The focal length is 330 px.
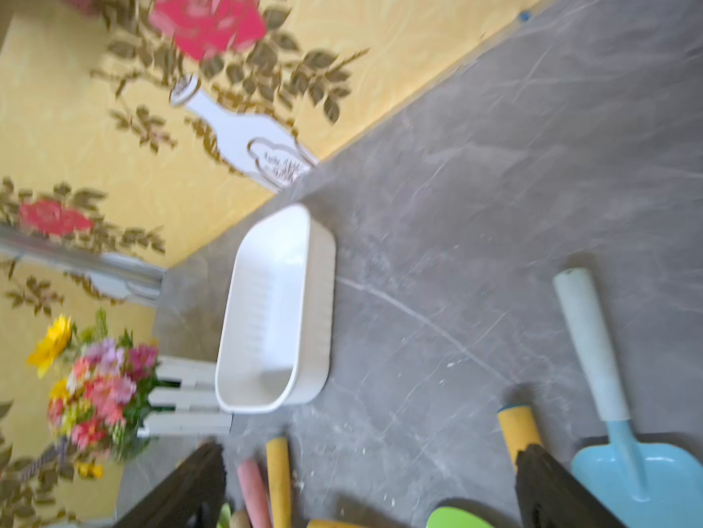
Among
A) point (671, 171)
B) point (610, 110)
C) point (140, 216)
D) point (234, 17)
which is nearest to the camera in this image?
point (671, 171)

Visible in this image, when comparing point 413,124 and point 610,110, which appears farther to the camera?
point 413,124

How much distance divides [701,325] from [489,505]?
195mm

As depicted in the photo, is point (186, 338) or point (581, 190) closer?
point (581, 190)

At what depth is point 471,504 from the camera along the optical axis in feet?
0.874

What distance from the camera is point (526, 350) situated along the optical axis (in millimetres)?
277

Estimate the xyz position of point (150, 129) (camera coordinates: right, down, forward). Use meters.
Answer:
(-0.309, -0.193, 0.530)

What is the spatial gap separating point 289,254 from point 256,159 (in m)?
0.180

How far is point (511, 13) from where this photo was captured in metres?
0.415

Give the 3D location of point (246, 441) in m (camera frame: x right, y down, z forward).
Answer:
(-0.147, 0.232, 0.467)

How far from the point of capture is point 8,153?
554 mm

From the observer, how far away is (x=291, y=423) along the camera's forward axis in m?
0.421

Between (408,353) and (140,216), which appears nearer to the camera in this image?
(408,353)

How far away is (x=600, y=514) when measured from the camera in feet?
0.215

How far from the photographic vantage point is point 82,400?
0.437m

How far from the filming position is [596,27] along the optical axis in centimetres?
32.9

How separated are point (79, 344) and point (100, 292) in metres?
0.398

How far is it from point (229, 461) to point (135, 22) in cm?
54.1

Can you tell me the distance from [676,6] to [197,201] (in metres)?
0.709

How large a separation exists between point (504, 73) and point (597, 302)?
0.889 ft

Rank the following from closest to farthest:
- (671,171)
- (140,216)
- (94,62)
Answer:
(671,171), (94,62), (140,216)

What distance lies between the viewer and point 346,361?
39.5 centimetres

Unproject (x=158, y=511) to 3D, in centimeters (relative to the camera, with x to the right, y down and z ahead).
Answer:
(-3.9, 4.7, 6.8)
